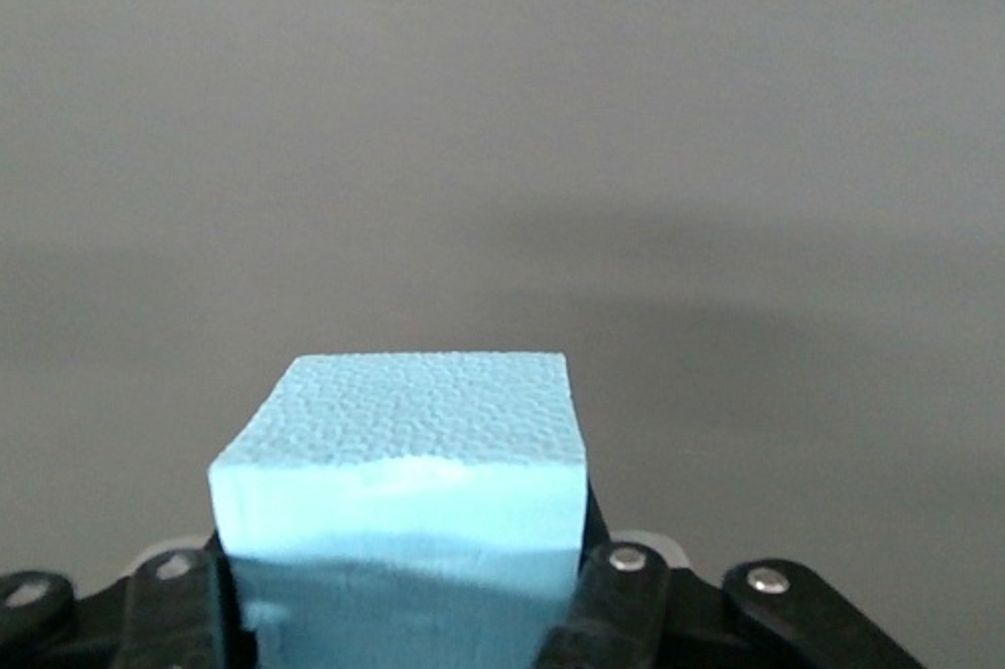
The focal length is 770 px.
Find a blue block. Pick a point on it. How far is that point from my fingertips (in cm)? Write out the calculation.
Where the fingertips would meet: at (424, 527), depth: about 16.4 cm
Blue block: at (398, 497), depth: about 12.3 cm
Forward = object depth - fingertip depth = 12.3 - 16.4 = -4.1 cm
Right of the fingertips: about -0.2 cm
Down from the fingertips: about -2.0 cm
Distance = sqrt(forward^2 + right^2 + down^2) = sqrt((-4.1)^2 + (-0.2)^2 + (-2.0)^2) = 4.6 cm
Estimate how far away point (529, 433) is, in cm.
13.3
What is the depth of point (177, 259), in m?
0.460
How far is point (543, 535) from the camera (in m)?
0.123
